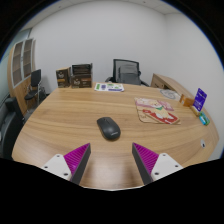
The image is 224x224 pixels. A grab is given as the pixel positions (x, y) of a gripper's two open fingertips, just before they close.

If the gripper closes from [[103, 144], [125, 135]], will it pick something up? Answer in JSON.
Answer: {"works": false, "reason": "slips"}

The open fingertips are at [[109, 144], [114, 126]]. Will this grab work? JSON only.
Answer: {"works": false, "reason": "finger_hits_object"}

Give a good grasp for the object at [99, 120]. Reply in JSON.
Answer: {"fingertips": [[95, 129], [117, 123]]}

